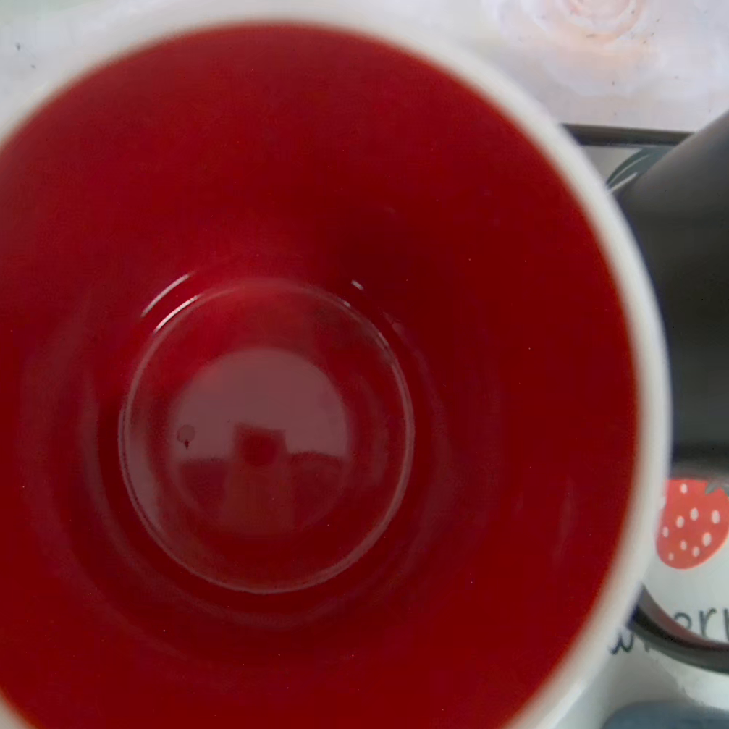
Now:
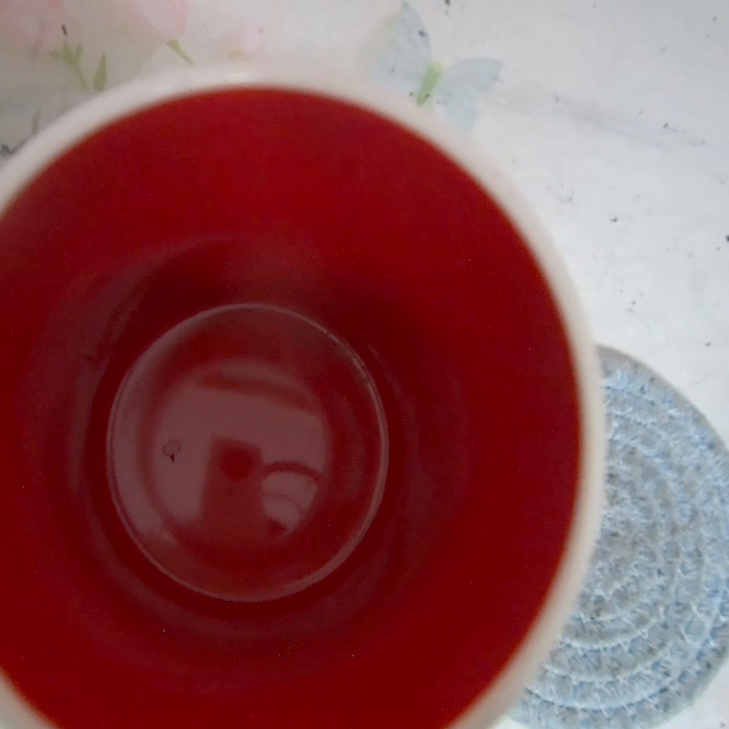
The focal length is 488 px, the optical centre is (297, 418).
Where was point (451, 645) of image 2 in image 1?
on the gripper
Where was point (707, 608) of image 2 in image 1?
out of view
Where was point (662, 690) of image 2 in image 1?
out of view
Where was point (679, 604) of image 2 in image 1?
out of view
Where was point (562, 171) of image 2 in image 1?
out of view
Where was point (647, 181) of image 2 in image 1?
out of view
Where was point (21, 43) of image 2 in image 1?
out of view
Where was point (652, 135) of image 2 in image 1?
out of view
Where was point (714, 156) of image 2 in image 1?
out of view
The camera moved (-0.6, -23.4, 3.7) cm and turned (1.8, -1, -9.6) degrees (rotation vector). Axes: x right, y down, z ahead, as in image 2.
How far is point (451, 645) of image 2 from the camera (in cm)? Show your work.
Same point in image 1: it moves with the camera, so can't triangulate
Depth by eye ≈ 7.1 cm
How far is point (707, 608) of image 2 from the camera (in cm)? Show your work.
Same point in image 1: out of view, so can't triangulate
Depth by eye ≈ 15.2 cm
